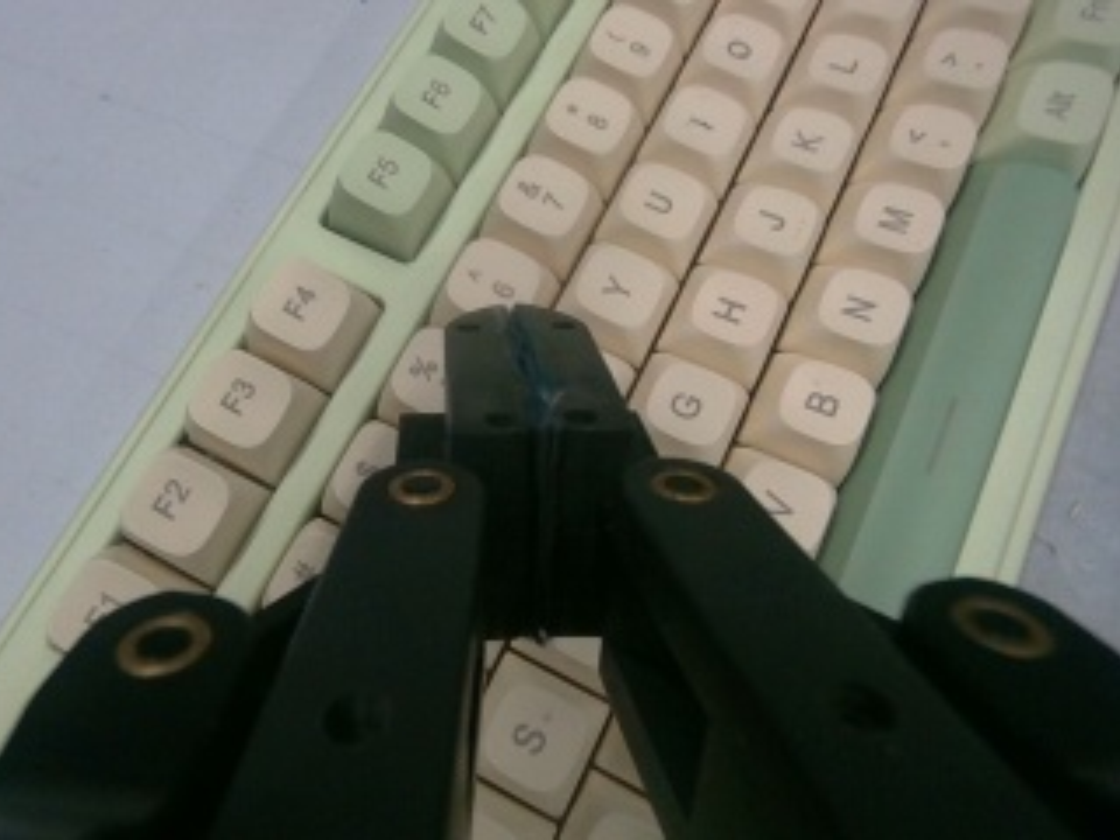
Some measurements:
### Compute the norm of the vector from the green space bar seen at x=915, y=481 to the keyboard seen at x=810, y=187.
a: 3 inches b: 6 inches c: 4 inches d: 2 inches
d

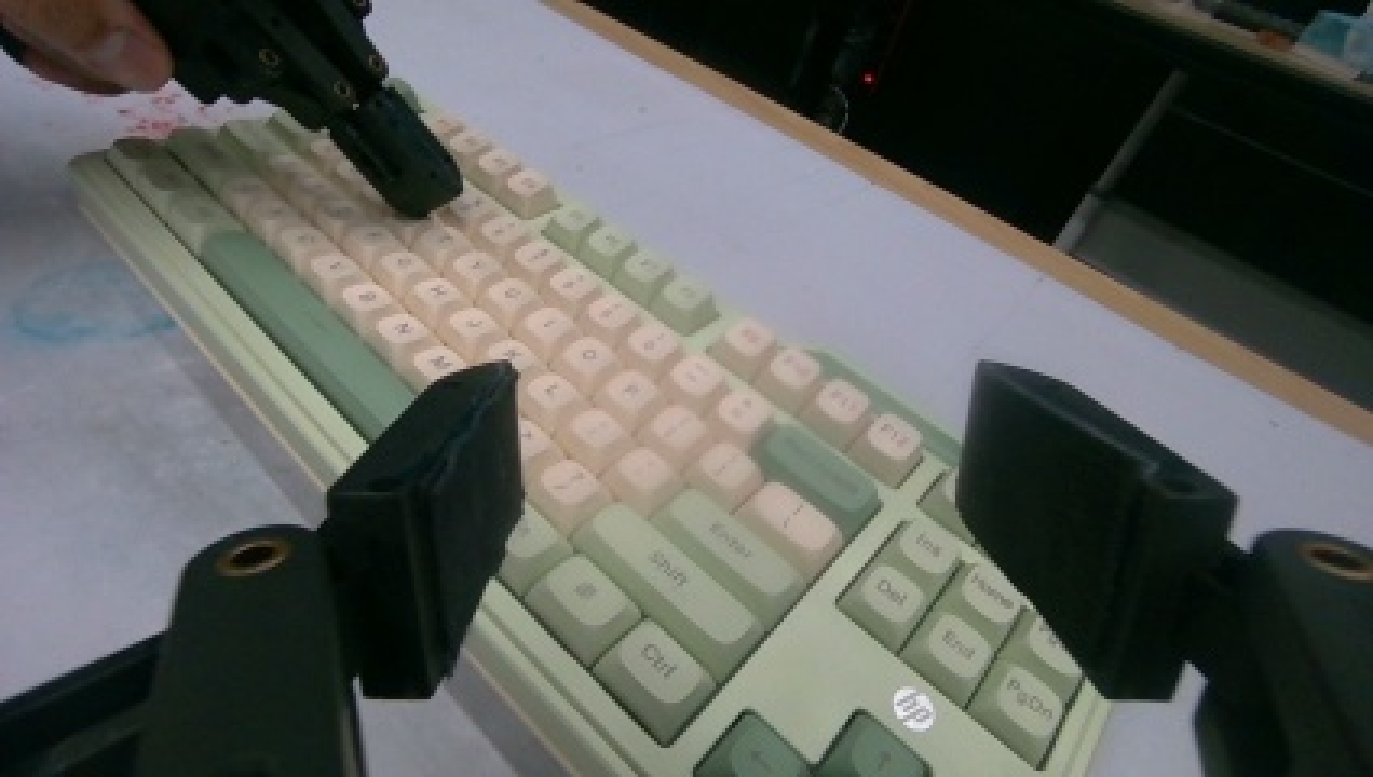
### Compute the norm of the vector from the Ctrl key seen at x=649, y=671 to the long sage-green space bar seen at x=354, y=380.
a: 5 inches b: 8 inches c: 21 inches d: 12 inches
a

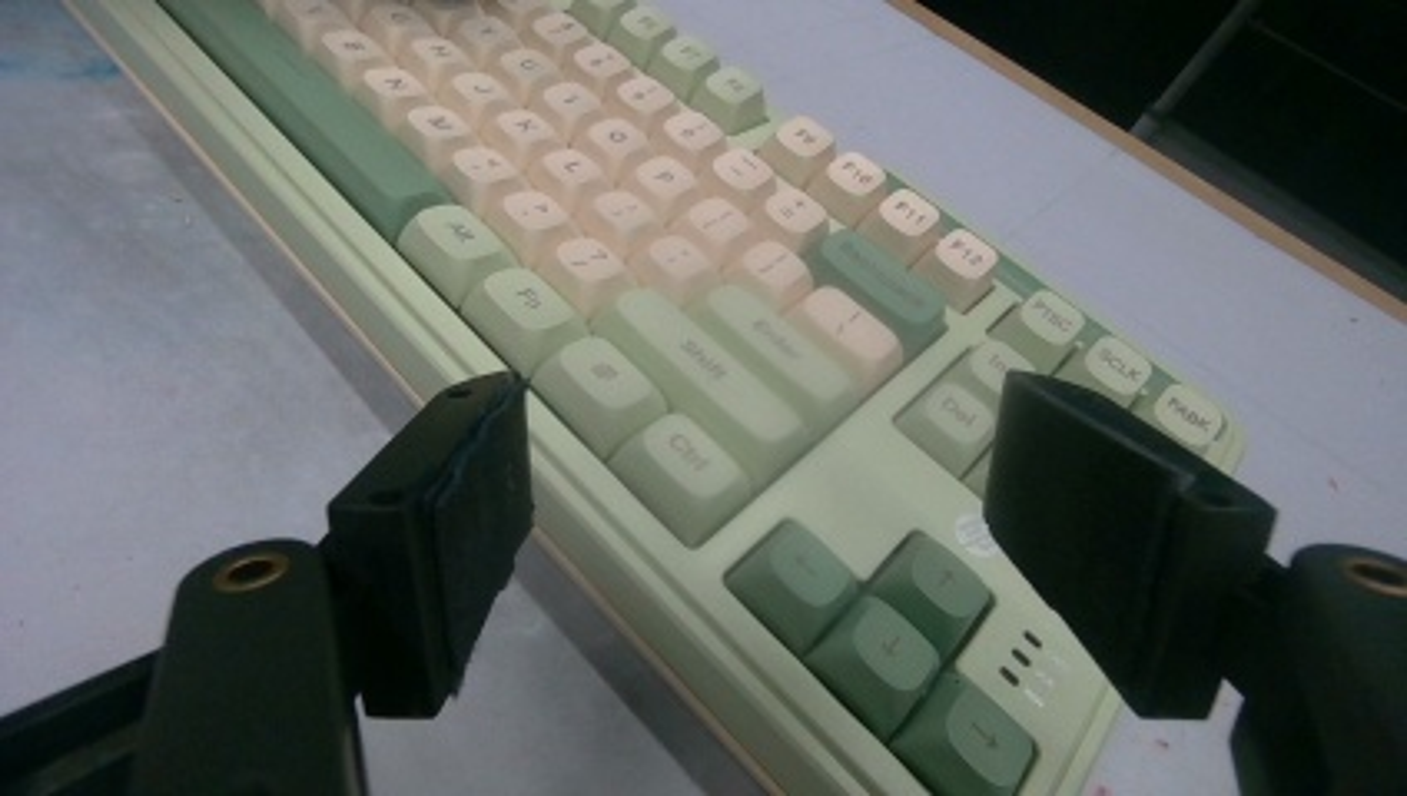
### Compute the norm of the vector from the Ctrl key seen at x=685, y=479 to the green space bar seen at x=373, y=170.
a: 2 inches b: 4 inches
b

